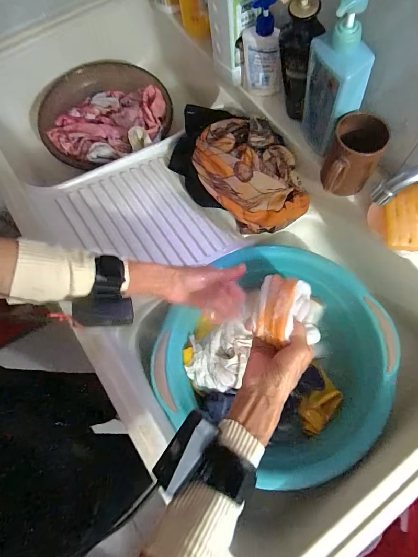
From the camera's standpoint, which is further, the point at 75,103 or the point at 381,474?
the point at 75,103

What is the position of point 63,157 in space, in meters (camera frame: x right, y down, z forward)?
(-0.324, -0.283, 0.750)

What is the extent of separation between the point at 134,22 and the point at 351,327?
88.5 centimetres

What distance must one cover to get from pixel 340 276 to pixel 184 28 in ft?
2.248

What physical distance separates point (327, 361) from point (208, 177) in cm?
42.3

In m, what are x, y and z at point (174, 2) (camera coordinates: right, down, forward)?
(-0.070, -0.624, 0.700)

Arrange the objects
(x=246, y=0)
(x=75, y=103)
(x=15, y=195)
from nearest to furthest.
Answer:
1. (x=246, y=0)
2. (x=15, y=195)
3. (x=75, y=103)

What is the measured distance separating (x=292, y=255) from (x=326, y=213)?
0.127 metres

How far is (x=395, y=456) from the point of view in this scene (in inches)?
17.22

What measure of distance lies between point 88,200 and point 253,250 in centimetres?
33.5

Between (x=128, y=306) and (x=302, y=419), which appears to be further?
(x=302, y=419)

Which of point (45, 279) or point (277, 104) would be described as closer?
point (45, 279)

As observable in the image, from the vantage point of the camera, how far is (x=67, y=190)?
2.106 feet

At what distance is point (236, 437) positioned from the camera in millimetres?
328

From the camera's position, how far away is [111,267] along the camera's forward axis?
1.403 ft

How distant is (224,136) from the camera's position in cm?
59.1

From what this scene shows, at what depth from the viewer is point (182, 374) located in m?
0.584

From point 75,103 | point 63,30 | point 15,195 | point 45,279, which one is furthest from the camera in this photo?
point 75,103

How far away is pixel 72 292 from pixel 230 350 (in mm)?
292

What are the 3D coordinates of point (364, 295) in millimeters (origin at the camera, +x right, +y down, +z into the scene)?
(286, 27, 552)

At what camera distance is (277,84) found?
60.1 centimetres

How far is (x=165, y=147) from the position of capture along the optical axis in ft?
2.274

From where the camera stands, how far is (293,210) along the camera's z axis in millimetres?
616
